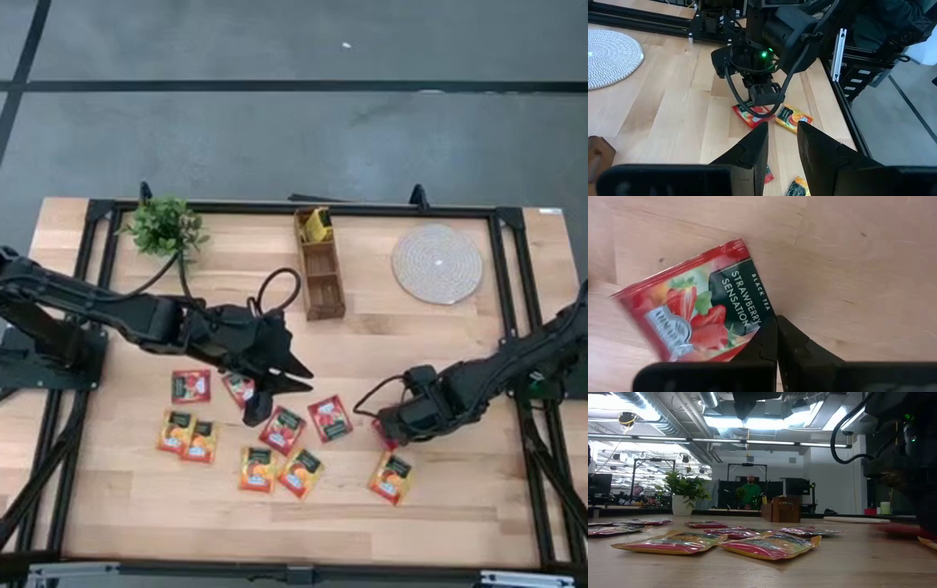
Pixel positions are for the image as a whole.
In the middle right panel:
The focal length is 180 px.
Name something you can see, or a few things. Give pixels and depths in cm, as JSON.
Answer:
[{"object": "red strawberry sachet", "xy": [697, 307], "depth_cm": 9.9}]

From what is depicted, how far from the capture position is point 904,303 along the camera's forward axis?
94mm

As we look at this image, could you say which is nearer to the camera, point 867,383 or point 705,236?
point 867,383

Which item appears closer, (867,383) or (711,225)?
(867,383)

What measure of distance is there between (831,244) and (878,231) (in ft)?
0.071

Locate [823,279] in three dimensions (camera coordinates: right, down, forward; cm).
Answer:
(3.3, -0.7, 9.4)

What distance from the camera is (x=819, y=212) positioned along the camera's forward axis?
82mm

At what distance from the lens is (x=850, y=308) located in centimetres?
9.8

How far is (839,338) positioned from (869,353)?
2.1 cm

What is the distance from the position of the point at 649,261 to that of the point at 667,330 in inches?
1.60

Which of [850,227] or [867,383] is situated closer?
[867,383]

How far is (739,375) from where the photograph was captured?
35mm

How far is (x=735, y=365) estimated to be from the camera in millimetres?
35

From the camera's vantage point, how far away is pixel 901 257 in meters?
0.086

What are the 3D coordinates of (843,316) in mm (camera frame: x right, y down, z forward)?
(46, 13, 100)

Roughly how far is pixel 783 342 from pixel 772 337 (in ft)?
0.034

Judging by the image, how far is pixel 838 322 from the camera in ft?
0.334

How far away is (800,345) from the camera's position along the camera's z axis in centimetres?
6.8
